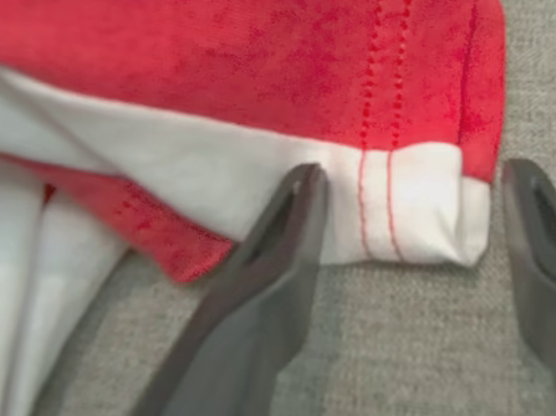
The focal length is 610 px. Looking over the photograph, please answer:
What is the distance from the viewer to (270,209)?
95 mm

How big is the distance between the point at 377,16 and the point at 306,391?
0.062 metres

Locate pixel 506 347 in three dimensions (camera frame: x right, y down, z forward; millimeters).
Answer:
(35, 22, 94)

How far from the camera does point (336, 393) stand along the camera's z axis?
98mm

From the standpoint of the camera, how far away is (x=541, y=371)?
0.091 metres

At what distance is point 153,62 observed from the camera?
0.285 feet

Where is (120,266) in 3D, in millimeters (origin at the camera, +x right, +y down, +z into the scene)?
(-27, 10, 118)

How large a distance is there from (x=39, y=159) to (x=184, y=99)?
2.2cm

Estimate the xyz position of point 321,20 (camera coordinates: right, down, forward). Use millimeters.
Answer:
(7, -31, 100)

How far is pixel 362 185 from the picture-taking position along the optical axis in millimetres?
104

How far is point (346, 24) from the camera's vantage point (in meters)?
0.101

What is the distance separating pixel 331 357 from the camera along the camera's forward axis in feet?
0.331

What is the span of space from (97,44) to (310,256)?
4.0 centimetres

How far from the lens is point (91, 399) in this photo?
0.357ft

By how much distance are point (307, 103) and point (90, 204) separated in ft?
0.121

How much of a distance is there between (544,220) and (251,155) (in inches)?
1.80

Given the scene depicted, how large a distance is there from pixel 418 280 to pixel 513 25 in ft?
0.193

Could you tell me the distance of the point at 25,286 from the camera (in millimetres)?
103
